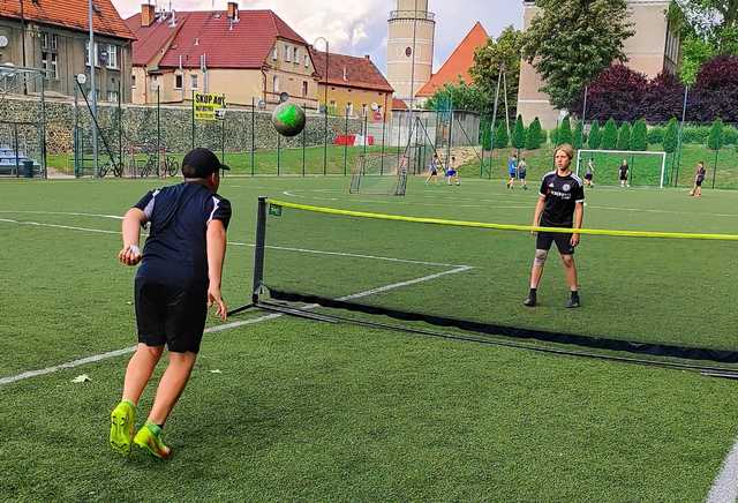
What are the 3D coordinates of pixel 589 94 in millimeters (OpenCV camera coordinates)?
(17764, -12662, 57844)

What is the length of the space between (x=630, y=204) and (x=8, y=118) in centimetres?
3650

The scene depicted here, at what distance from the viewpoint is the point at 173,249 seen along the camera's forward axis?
12.9ft

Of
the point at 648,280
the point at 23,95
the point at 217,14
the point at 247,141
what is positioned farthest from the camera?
the point at 217,14

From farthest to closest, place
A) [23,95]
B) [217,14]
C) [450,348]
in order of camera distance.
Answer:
[217,14]
[23,95]
[450,348]

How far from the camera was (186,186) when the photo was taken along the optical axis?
409cm

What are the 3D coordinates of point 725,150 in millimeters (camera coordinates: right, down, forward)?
(23793, -6727, 47938)

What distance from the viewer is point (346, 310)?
25.8 feet

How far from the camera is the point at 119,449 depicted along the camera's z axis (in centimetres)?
388

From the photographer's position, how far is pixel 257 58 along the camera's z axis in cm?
7244

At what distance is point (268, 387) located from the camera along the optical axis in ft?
17.6

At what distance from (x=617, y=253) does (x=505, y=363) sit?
7.19ft

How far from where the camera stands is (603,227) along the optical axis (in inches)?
727

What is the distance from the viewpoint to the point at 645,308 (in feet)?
23.9

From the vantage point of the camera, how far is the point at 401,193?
28828 mm

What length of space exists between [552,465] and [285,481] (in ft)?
5.03

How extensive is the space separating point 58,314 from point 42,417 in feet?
9.40

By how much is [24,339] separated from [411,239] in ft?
13.0

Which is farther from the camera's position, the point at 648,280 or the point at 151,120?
the point at 151,120

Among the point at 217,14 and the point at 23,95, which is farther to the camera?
the point at 217,14

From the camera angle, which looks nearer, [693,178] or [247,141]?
[693,178]

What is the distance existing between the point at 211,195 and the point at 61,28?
192 ft

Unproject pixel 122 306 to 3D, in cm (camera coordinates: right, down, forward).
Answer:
(-264, 59, 770)
